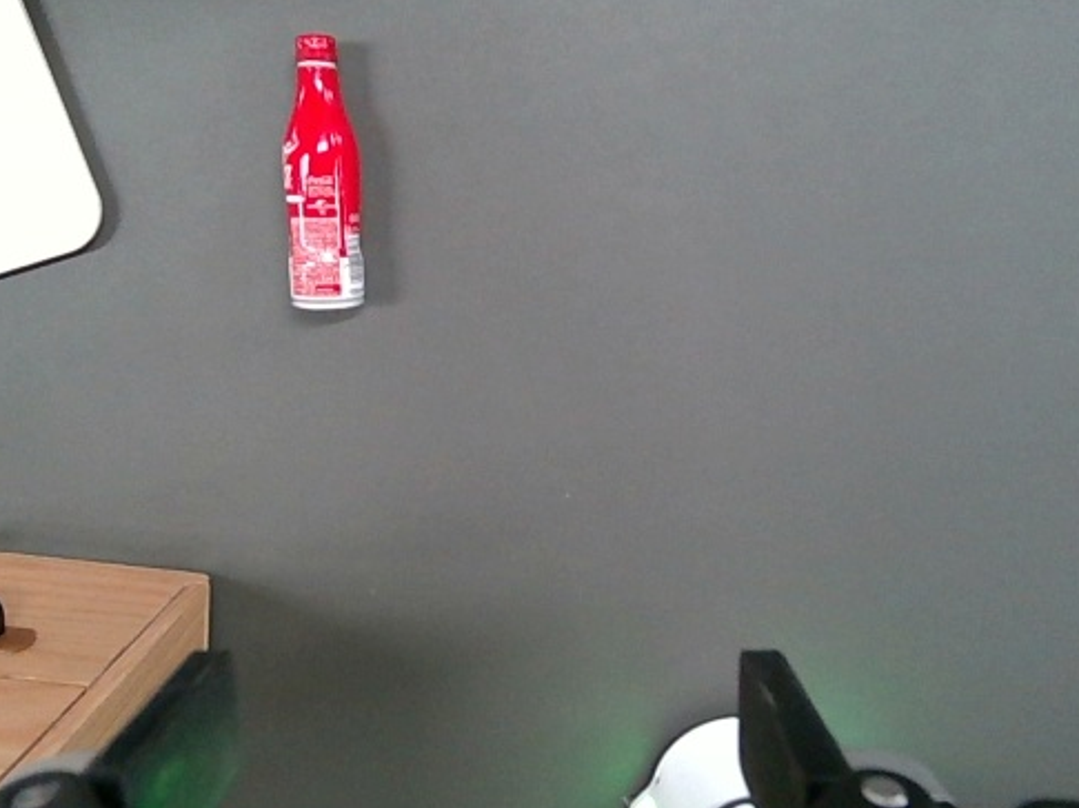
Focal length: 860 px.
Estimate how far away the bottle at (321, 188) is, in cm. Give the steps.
Real span ≈ 19.1 cm
Opposite edges: (312, 33), (329, 308)
Span in the image = √((329 − 312)² + (308 − 33)²) = 276 px
Distance from the camera = focal length × real span / span in the image = 860 × 19.1 / 276 = 59.5 cm
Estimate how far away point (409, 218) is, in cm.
63.8
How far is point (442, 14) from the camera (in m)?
0.608
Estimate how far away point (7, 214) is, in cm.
63.1
